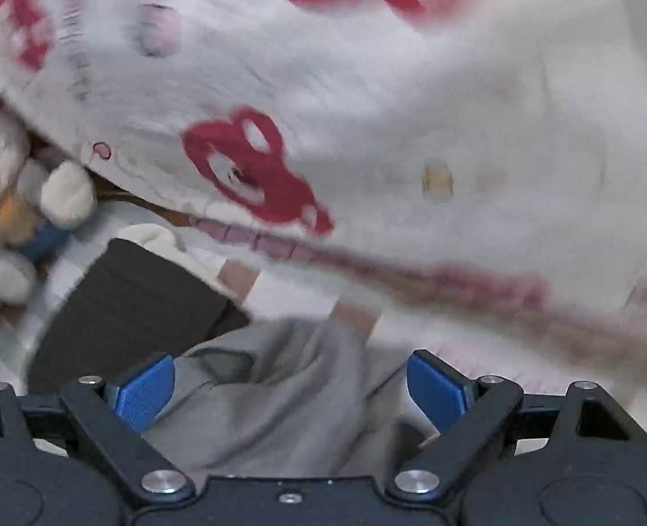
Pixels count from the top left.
Operator: whats closer to the camera the dark sweater seen at (131, 305) or the grey sweater seen at (275, 414)
Robot: Pretty sure it's the grey sweater.
Operator: If I drew a straight line from the dark sweater seen at (131, 305) to point (602, 31), how long would it be? In meters, please.
Robot: Roughly 0.618 metres.
Operator: Identify whichever of point (427, 90) and point (602, 31) lies farther from the camera.
Robot: That would be point (427, 90).
Operator: Which has the larger distance to the camera, point (102, 332) or point (528, 91)?
Robot: Point (102, 332) is the farther one.
Operator: Compute the depth difference, point (402, 260) minus point (574, 287). In meters, please.
Robot: Around 0.131 metres, I think.
Operator: If I'm looking through this camera, how far away is point (643, 315)? In meters, please.
Robot: Somewhere near 0.409 metres.
Operator: What's the as-the-crow-flies distance from the grey sweater seen at (275, 414) to point (402, 260)? In meters, please.
Robot: It comes to 0.262 metres.
